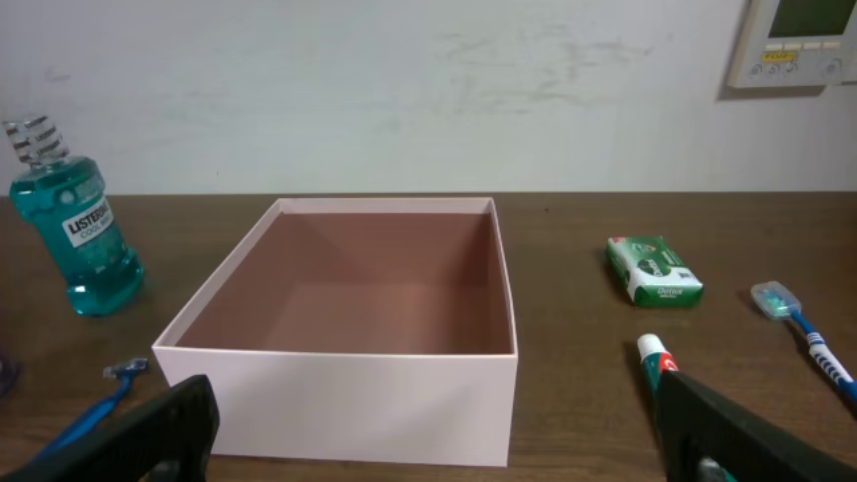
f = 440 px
Question: left or right: which way does the toothbrush at pixel <774, 299> go to reach the teal mouthwash bottle at pixel <58, 192>?
Answer: left

Question: The teal mouthwash bottle at pixel <58, 192> won't move. To reach it, does the toothbrush at pixel <774, 299> go up or down in the image?
Answer: up

